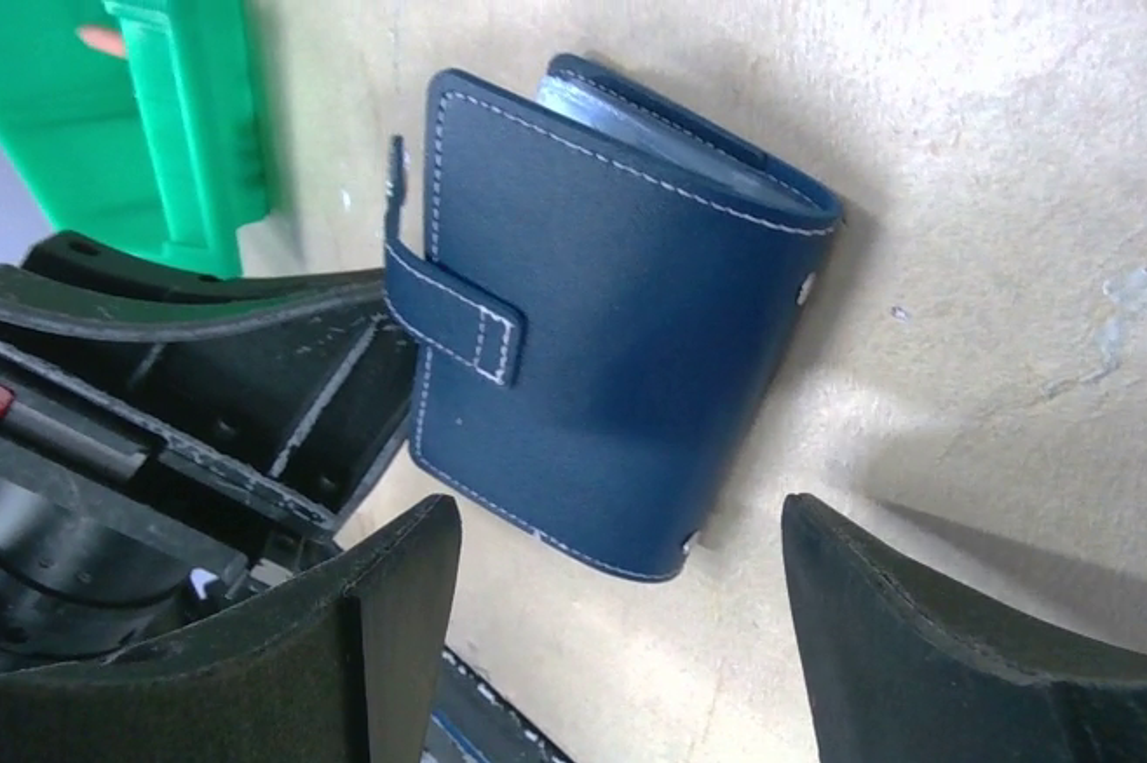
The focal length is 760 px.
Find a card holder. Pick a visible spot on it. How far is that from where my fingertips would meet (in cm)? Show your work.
Where the fingertips would meet: pixel (619, 508), depth: about 15.0 cm
Card holder: pixel (595, 300), depth: about 14.2 cm
Ahead = object depth - fingertip depth = 14.2 - 15.0 = -0.8 cm
Right of the fingertips: about -0.4 cm
Down from the fingertips: about -3.9 cm
Total distance = sqrt(ahead^2 + right^2 + down^2) = sqrt((-0.8)^2 + (-0.4)^2 + (-3.9)^2) = 4.0 cm
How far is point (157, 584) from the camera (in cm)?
21.0
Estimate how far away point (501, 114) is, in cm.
12.9
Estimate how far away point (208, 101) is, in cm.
28.0
